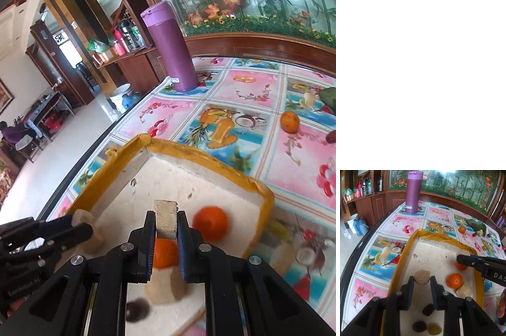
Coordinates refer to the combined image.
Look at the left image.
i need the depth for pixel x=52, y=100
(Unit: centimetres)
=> 255.4 cm
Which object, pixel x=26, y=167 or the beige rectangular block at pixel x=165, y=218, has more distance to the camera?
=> pixel x=26, y=167
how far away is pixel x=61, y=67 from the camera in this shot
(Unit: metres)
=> 2.374 m
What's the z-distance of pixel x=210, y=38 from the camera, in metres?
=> 0.836 m
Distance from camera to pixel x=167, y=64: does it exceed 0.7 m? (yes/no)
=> no
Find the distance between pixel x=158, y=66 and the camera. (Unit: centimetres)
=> 120.3 cm
